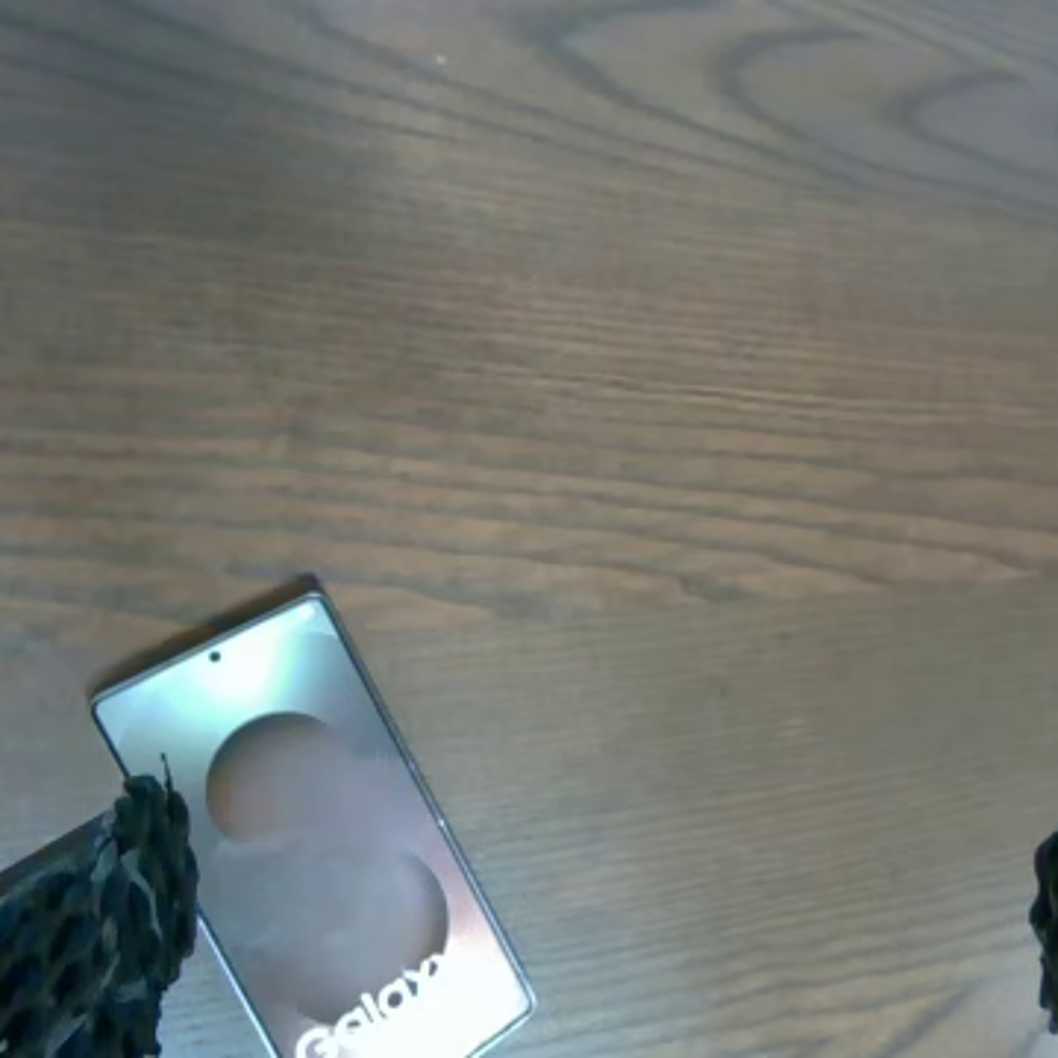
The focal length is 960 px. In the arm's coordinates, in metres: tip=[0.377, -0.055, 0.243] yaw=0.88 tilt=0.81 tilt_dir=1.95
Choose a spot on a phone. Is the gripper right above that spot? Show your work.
Phone: at (348, 921)
Where the gripper would land: (293, 786)
Error right in the picture ≈ 0.021 m
Error up in the picture ≈ -0.042 m
Picture right, in the arm's axes = (cos(yaw), sin(yaw)) = (cos(0.88), sin(0.88)) = (0.637, 0.771)
Picture up, in the arm's axes = (-sin(yaw), cos(yaw)) = (-0.771, 0.637)
Move = error right × picture right + error up × picture up = 0.021 × (0.637, 0.771) + (-0.042) × (-0.771, 0.637) = (0.046, -0.011) m
New position = tip + move = (0.377, -0.055) + (0.046, -0.011) = (0.423, -0.066) m
Length of the move = √(0.046² + (-0.011)²) = 0.047 m
Lined up (within 0.02 m)? 0.047 ≥ 0.02, so no
